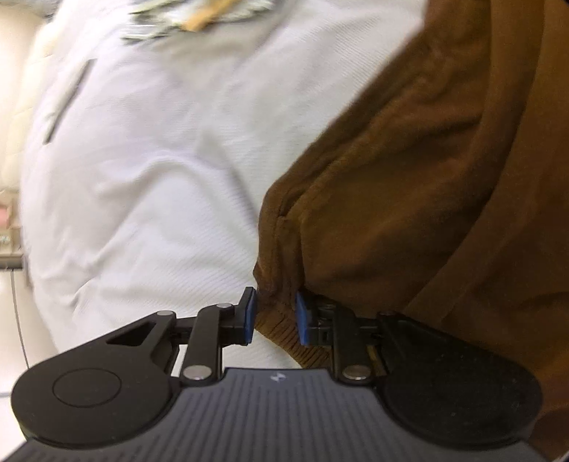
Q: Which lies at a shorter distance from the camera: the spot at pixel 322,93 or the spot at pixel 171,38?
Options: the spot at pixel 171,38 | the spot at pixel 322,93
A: the spot at pixel 322,93
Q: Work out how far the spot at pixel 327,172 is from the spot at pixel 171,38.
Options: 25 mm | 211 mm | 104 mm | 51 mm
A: 211 mm
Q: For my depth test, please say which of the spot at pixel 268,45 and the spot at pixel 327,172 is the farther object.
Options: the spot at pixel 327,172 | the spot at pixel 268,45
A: the spot at pixel 268,45
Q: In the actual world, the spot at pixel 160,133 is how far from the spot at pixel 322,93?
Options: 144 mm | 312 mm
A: 144 mm
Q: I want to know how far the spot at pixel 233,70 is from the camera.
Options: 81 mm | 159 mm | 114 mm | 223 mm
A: 159 mm
